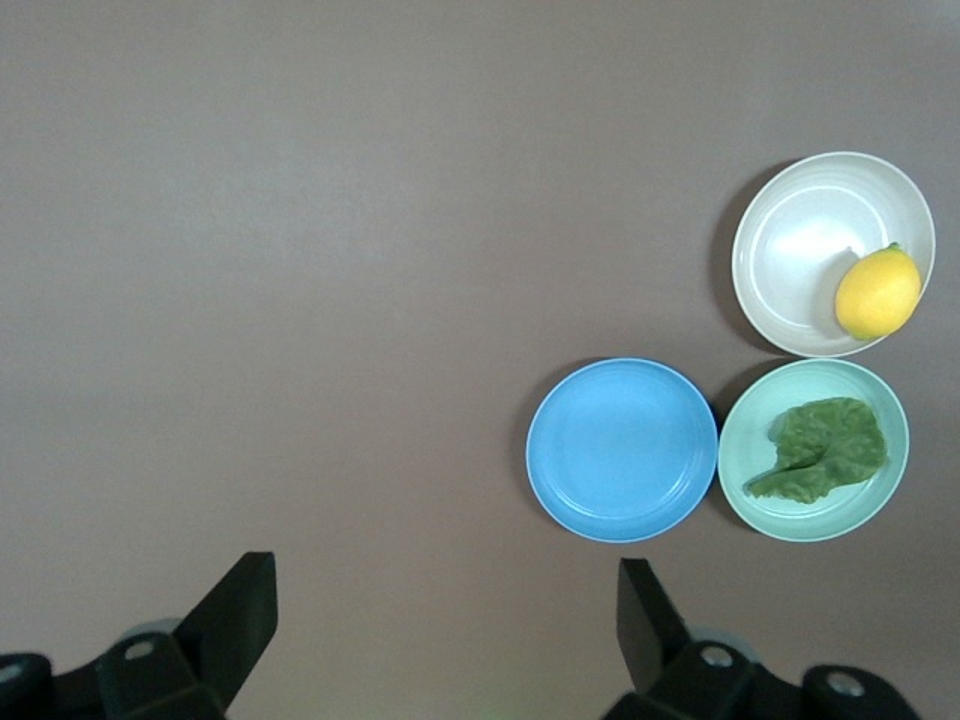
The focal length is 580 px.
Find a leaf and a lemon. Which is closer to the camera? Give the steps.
Leaf: at (831, 446), depth ≈ 60.7 cm
Lemon: at (878, 293), depth ≈ 53.3 cm
Comparison: 53.3 < 60.7
Answer: lemon
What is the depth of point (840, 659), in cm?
65.5
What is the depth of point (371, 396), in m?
0.608
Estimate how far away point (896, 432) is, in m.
0.599
